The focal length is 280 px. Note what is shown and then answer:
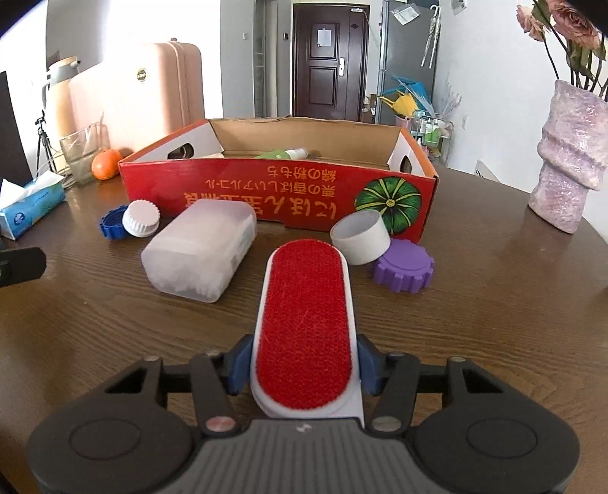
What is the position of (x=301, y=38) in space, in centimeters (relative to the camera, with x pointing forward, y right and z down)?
(330.7, -6.1, -371.3)

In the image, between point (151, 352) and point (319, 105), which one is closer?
point (151, 352)

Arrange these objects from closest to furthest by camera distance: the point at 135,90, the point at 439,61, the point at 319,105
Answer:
the point at 135,90, the point at 439,61, the point at 319,105

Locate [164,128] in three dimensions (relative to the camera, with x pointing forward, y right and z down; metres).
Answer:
(0.406, -0.248, -0.258)

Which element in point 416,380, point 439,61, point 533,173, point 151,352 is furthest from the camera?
point 439,61

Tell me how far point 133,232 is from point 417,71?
2.949 meters

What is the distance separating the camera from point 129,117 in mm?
392

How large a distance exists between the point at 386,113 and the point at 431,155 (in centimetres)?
107.9

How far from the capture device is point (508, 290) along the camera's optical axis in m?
0.213

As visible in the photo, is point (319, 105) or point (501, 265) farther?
point (319, 105)

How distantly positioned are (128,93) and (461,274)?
58.2 cm

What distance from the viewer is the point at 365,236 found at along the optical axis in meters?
0.207

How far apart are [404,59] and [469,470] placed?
305.8cm

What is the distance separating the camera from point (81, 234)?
27.2 centimetres

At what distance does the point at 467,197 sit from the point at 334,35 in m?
4.535

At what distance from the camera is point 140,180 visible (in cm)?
25.8

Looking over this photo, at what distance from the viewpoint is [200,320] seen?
0.185 metres

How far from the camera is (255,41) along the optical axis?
2.523m

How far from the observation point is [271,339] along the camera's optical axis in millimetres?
128

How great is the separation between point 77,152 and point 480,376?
2.197 feet

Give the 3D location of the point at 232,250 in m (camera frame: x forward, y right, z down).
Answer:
(0.198, -0.052, -0.017)

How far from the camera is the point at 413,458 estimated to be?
4.5cm

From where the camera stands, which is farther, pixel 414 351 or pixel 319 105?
pixel 319 105
